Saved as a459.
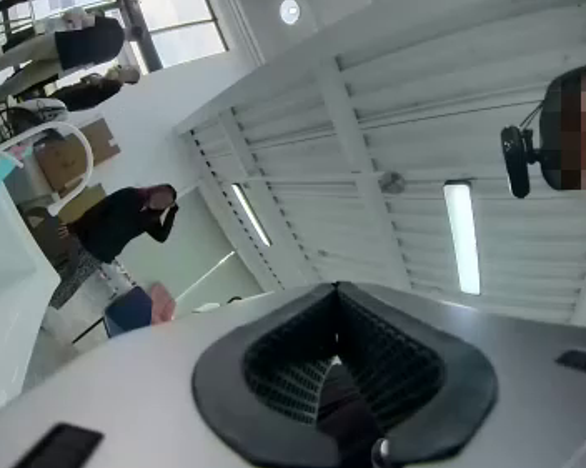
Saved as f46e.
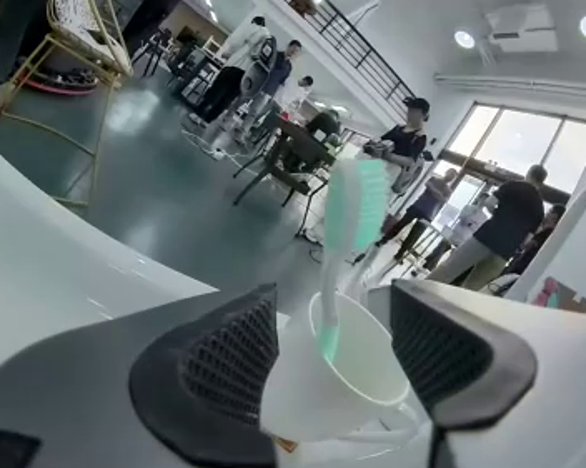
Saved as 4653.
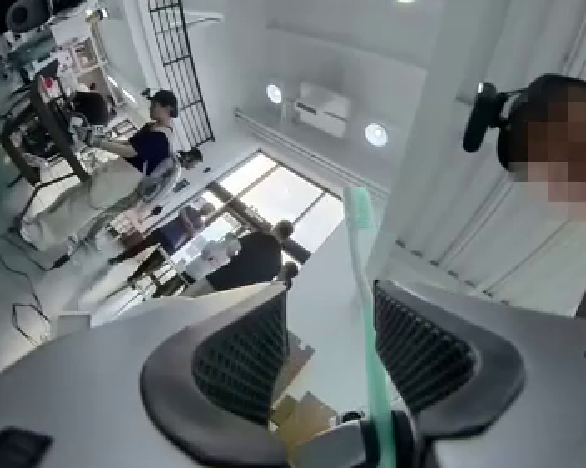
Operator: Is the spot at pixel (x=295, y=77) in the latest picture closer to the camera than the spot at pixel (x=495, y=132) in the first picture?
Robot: No
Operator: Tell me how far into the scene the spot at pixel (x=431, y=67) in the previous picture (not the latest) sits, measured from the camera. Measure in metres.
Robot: 5.24 m
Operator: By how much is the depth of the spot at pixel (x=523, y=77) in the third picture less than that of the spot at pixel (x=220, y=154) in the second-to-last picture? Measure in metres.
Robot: 1.29 m
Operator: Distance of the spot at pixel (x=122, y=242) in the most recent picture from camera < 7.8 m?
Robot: Yes
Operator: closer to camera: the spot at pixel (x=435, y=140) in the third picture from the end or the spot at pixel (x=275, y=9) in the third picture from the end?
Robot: The spot at pixel (x=435, y=140) in the third picture from the end
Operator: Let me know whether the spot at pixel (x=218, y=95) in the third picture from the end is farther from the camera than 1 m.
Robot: Yes
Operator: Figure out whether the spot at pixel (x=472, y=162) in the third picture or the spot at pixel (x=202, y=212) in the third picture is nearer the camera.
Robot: The spot at pixel (x=472, y=162) in the third picture
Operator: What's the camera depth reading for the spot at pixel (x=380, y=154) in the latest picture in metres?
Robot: 5.57 m
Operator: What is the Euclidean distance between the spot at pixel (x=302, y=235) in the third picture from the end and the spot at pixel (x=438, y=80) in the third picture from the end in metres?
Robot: 3.04 m
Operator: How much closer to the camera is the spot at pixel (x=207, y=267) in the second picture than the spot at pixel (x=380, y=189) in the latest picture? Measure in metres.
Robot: 4.01 m
